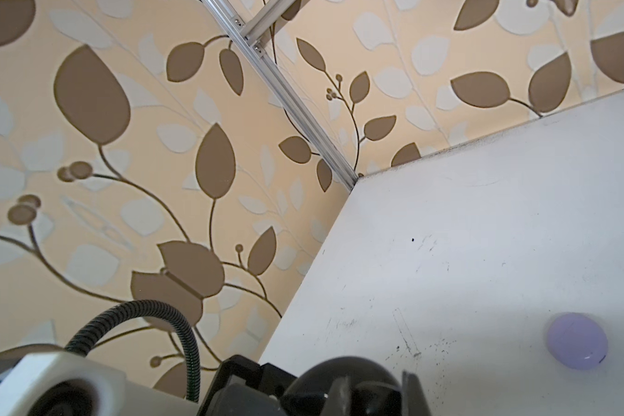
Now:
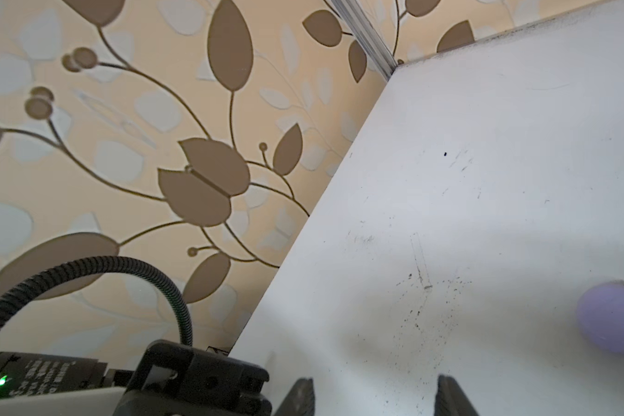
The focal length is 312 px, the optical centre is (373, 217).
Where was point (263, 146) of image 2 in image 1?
[239, 247]
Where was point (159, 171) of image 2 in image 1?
[134, 274]
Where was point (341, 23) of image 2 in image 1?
[311, 146]
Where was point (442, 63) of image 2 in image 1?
[397, 174]
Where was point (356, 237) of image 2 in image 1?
[337, 323]
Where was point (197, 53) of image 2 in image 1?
[186, 167]
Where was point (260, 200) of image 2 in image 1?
[232, 300]
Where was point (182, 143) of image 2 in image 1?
[160, 246]
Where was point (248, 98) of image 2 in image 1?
[228, 204]
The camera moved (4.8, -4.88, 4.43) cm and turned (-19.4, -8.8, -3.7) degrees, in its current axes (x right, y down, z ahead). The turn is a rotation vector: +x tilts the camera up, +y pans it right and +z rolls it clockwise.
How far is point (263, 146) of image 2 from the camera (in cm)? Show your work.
Match in image 1: (239, 247)
Lens distortion: small
Without the rotation = (239, 247) rotated by (19.4, 8.8, 3.7) degrees = (292, 134)
Parallax in x = 292 - 263 = 29 px
Pixels from centre = 292 - 373 = -81 px
Depth = (focal length * move right - pixels from centre * move ahead) / parallax = (312 * 4.8 - (-81) * 4.43) / 29 = (1497.6 - (-358.83)) / 29 = 1856.43 / 29 = 64.0 cm
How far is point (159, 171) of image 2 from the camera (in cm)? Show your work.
Match in image 1: (134, 274)
Lens distortion: small
Without the rotation = (134, 274) rotated by (19.4, 8.8, 3.7) degrees = (202, 154)
Parallax in x = 202 - 159 = 43 px
Pixels from centre = 202 - 373 = -171 px
Depth = (focal length * move right - pixels from centre * move ahead) / parallax = (312 * 4.8 - (-171) * 4.43) / 43 = (1497.6 - (-757.53)) / 43 = 2255.13 / 43 = 52.4 cm
